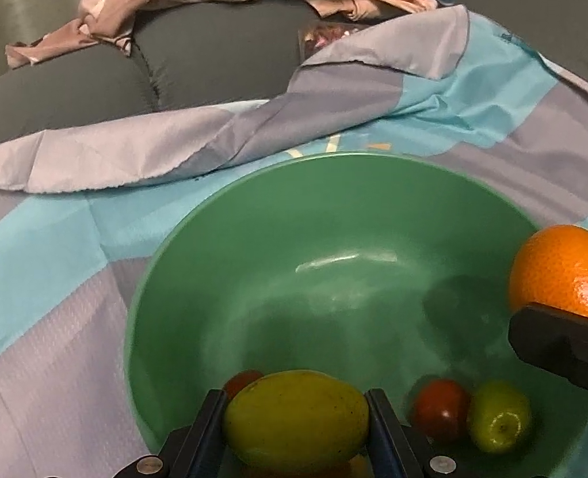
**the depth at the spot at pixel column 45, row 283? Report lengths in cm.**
about 26.9 centimeters

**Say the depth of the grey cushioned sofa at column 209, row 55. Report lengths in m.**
about 0.436 meters

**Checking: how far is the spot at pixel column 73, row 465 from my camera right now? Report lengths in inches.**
about 5.8 inches

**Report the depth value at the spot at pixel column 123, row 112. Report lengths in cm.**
about 40.8 centimeters

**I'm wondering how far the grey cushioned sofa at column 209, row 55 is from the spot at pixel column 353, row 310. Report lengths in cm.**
about 40.4 centimeters

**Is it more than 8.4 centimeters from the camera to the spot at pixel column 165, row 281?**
yep

